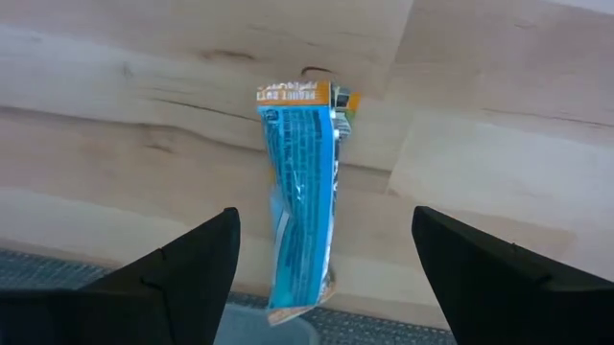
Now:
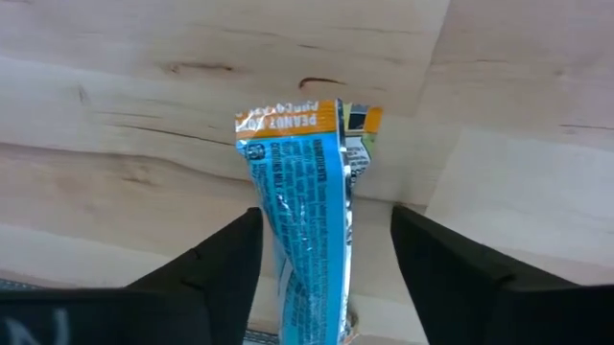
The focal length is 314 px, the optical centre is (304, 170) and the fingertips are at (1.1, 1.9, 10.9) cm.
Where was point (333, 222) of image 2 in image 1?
[325, 170]
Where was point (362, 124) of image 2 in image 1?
[346, 103]
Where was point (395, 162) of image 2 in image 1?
[369, 135]
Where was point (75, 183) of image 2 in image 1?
[102, 150]
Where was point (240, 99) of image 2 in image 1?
[256, 80]
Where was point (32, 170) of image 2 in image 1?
[64, 137]
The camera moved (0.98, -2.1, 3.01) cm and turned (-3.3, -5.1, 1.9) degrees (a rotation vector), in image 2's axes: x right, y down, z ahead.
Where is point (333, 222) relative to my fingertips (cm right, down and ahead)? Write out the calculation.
Same point in image 1: (325, 170)
Lens distortion: small
With the camera's turn undone = (325, 170) rotated by (3.3, 5.1, -1.9) degrees = (353, 151)
Parallax in y = 151 - 222 = -71 px
Pixels from centre = 151 - 170 = -19 px
Depth = (focal length * move down - pixels from centre * move ahead) / parallax = (314 * (-2.1) - (-19) * 3.01) / (-71) = (-659.4 - (-57.19)) / (-71) = -602.21 / (-71) = 8.5 cm
Right of the camera = (x - centre x) * depth / focal length = (333 - 304) * 8.5 / 314 = 0.8 cm
Down from the camera = (y - centre y) * depth / focal length = (222 - 170) * 8.5 / 314 = 1.4 cm
Offset = (right, down, depth) - fingertips = (0.8, 1.4, 8.5) - (1.1, 1.9, 10.9) = (-0.3, -0.5, -2.4) cm
If I closed now, would that point be between the fingertips? maybe
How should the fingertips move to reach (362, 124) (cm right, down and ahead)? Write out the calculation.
Same point in image 1: (346, 103)
Lens distortion: small
With the camera's turn undone = (346, 103) rotated by (3.3, 5.1, -1.9) degrees = (373, 81)
Parallax in y = 81 - 124 = -43 px
Pixels from centre = 81 - 170 = -89 px
Depth = (focal length * move down - pixels from centre * move ahead) / parallax = (314 * (-2.1) - (-89) * 3.01) / (-43) = (-659.4 - (-267.89)) / (-43) = -391.51 / (-43) = 9.1 cm
Right of the camera = (x - centre x) * depth / focal length = (362 - 304) * 9.1 / 314 = 1.7 cm
Down from the camera = (y - centre y) * depth / focal length = (124 - 170) * 9.1 / 314 = -1.3 cm
Offset = (right, down, depth) - fingertips = (1.7, -1.3, 9.1) - (1.1, 1.9, 10.9) = (0.6, -3.2, -1.8) cm
If I closed now, would that point be between the fingertips? no
